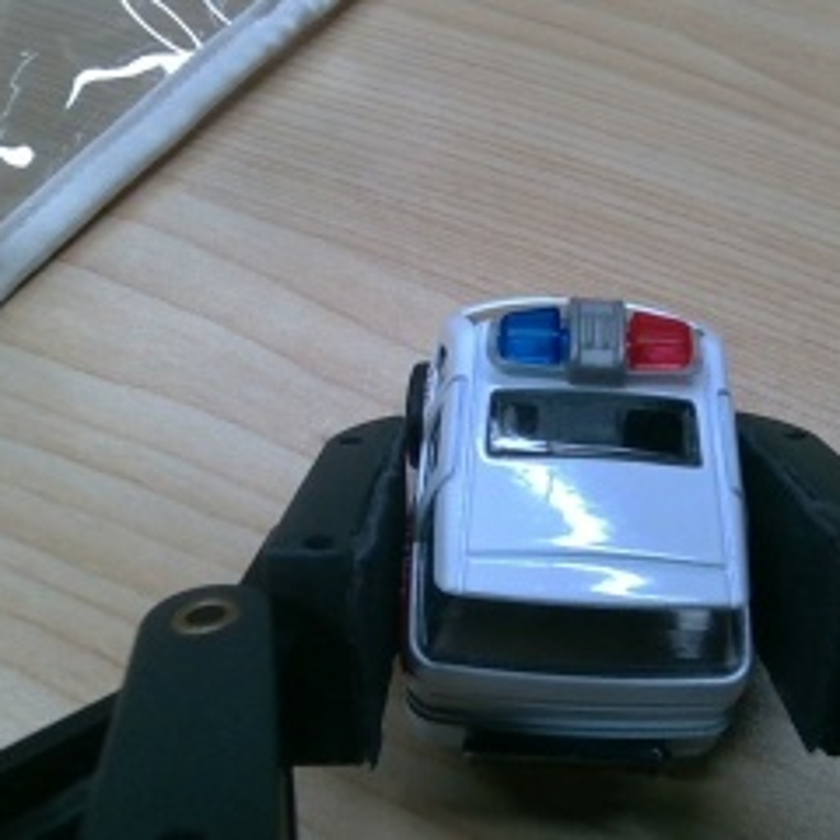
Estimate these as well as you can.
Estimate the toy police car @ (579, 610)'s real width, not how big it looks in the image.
About 3.3 cm
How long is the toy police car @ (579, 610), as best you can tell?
About 4.8 cm
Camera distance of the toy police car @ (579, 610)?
About 7.3 cm
